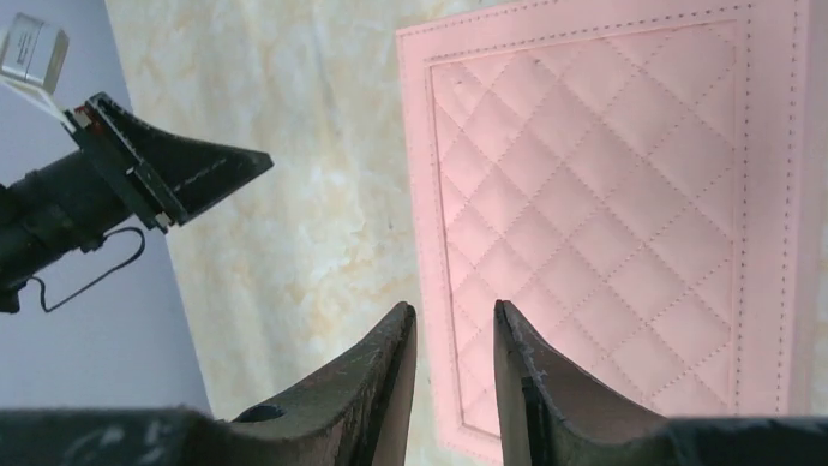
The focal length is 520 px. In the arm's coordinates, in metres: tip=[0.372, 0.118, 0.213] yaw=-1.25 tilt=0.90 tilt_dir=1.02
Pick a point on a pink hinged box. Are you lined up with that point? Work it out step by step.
Pink hinged box: pixel (564, 205)
Where the gripper would land if lowered vertically: (630, 235)
Error right in the image ≈ -0.037 m
Error up in the image ≈ 0.010 m
Image right, in the arm's axes = (cos(yaw), sin(yaw)) = (cos(-1.25), sin(-1.25)) = (0.315, -0.949)
Image up, in the arm's axes = (-sin(yaw), cos(yaw)) = (0.949, 0.315)
Move = error right × image right + error up × image up = -0.037 × (0.315, -0.949) + 0.010 × (0.949, 0.315) = (-0.002, 0.038) m
Target = tip + move = (0.372, 0.118) + (-0.002, 0.038) = (0.370, 0.156) m
Distance to move = √((-0.002)² + 0.038²) = 0.038 m
Lined up (within 0.02 m)? 0.038 ≥ 0.02, so no
